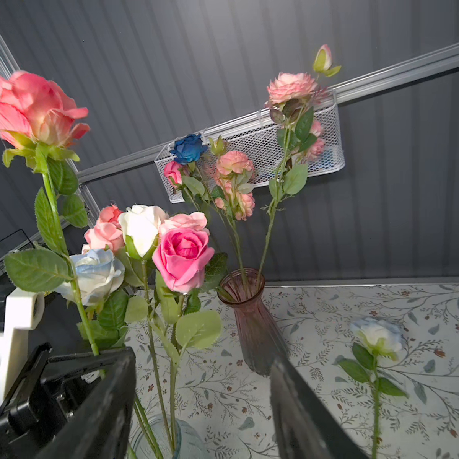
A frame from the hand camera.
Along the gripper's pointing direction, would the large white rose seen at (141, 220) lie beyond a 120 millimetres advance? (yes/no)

Yes.

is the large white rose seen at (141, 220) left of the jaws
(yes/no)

Yes.

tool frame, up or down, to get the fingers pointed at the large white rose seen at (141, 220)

Down.

